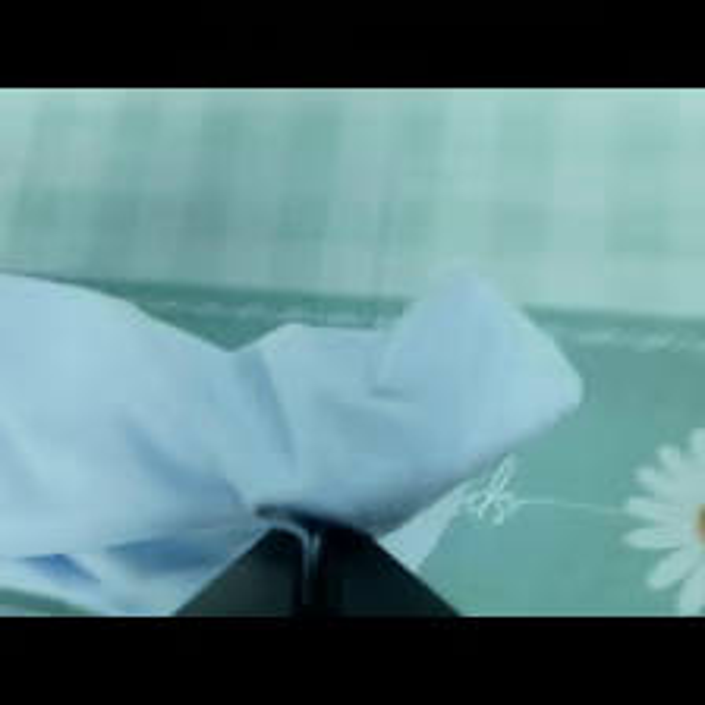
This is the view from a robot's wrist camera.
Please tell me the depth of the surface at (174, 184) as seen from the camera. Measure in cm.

Looks like 59.4 centimeters.

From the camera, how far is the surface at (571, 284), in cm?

Its depth is about 49.6 centimeters.

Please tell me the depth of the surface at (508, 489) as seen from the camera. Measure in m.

About 0.477 meters from the camera.

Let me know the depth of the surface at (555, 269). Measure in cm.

Somewhere near 50.1 centimeters.

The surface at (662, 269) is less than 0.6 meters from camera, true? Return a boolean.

true

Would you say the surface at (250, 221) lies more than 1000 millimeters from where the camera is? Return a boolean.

false

